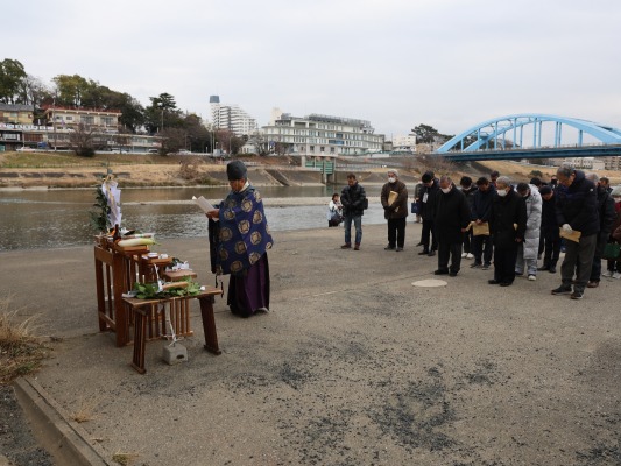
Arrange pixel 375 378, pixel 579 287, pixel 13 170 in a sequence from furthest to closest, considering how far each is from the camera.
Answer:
pixel 13 170 > pixel 579 287 > pixel 375 378

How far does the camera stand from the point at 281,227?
22.7 meters

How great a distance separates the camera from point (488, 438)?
3.18m

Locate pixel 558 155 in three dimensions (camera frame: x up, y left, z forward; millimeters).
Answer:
(9546, -30578, 61652)

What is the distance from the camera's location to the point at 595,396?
148 inches

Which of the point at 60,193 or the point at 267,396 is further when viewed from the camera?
the point at 60,193

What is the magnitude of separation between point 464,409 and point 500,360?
1098 mm

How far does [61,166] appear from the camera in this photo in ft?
187

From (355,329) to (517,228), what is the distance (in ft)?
11.7

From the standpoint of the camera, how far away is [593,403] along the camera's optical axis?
3.65 m

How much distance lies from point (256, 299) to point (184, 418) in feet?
7.69

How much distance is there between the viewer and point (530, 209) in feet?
25.7

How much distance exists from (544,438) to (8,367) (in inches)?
155

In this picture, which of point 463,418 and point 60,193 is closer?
point 463,418

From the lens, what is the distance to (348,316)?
19.1ft

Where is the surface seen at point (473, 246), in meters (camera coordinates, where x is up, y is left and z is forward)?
(-0.25, -3.00, 9.23)

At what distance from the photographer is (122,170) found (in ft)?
186

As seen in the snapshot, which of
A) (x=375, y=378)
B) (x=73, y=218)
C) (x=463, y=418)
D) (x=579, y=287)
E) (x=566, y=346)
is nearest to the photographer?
(x=463, y=418)

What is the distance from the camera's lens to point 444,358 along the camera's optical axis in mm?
4533

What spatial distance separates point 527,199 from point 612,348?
349 centimetres

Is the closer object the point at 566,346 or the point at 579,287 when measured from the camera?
the point at 566,346

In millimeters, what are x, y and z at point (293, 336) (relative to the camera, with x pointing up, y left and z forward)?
(-1034, 174, 5079)

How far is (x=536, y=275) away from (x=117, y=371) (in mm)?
6678
